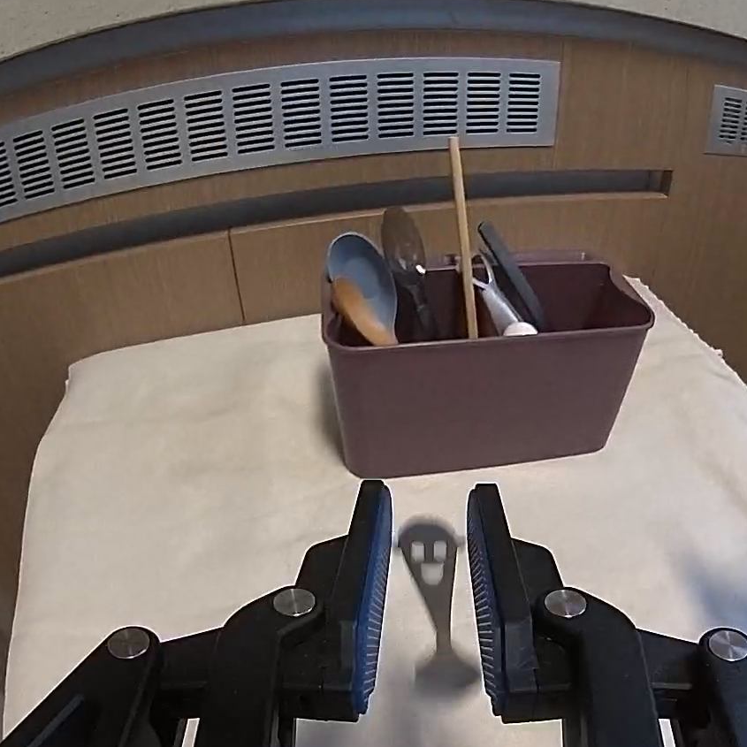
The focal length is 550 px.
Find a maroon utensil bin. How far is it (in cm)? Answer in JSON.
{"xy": [415, 407], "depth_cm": 29.3}
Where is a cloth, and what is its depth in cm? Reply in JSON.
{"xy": [190, 471], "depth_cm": 32.5}
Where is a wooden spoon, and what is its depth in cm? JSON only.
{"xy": [346, 300], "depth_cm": 28.5}
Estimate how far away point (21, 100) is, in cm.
29.4
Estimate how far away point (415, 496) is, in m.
0.32
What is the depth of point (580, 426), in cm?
32.8
